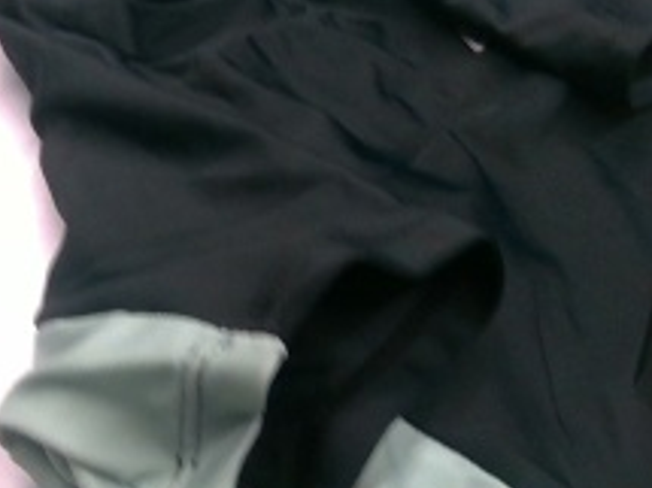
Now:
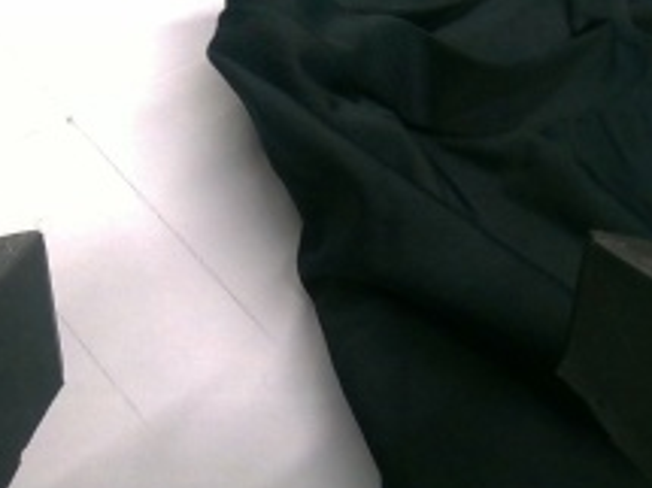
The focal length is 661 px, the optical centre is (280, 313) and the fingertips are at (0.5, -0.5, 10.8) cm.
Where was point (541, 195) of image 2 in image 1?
[205, 82]
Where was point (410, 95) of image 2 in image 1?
[120, 34]
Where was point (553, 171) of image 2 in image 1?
[212, 67]
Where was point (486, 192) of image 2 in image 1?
[171, 84]
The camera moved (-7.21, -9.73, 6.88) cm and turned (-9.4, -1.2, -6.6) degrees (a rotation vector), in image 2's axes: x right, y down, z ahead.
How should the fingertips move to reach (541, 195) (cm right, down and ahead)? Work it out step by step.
In image 1: (205, 82)
Lens distortion: small
Without the rotation = (205, 82) rotated by (9.4, 1.2, 6.6) degrees = (249, -55)
Parallax in x = 249 − 541 = -292 px
Pixels from centre = 249 − 280 = -31 px
Depth = (focal length × move right − pixels from centre × move ahead) / parallax = (661 × (-7.21) − (-31) × 6.88) / (-292) = (-4765.81 − (-213.28)) / (-292) = -4552.53 / (-292) = 15.6 cm
Right of the camera = (x − centre x) × depth / focal length = (541 − 280) × 15.6 / 661 = 6.2 cm
Down from the camera = (y − centre y) × depth / focal length = (195 − 313) × 15.6 / 661 = -2.8 cm
From the fingertips = (right, down, depth) − fingertips = (6.2, -2.8, 15.6) − (0.5, -0.5, 10.8) = (5.7, -2.3, 4.8) cm
Between the fingers? no
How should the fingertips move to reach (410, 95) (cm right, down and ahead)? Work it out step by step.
In image 1: (120, 34)
Lens distortion: small
Without the rotation = (120, 34) rotated by (9.4, 1.2, 6.6) degrees = (163, -121)
Parallax in x = 163 − 410 = -247 px
Pixels from centre = 163 − 280 = -117 px
Depth = (focal length × move right − pixels from centre × move ahead) / parallax = (661 × (-7.21) − (-117) × 6.88) / (-247) = (-4765.81 − (-804.96)) / (-247) = -3960.85 / (-247) = 16.0 cm
Right of the camera = (x − centre x) × depth / focal length = (410 − 280) × 16.0 / 661 = 3.1 cm
Down from the camera = (y − centre y) × depth / focal length = (95 − 313) × 16.0 / 661 = -5.3 cm
From the fingertips = (right, down, depth) − fingertips = (3.1, -5.3, 16.0) − (0.5, -0.5, 10.8) = (2.6, -4.8, 5.2) cm
Between the fingers? no
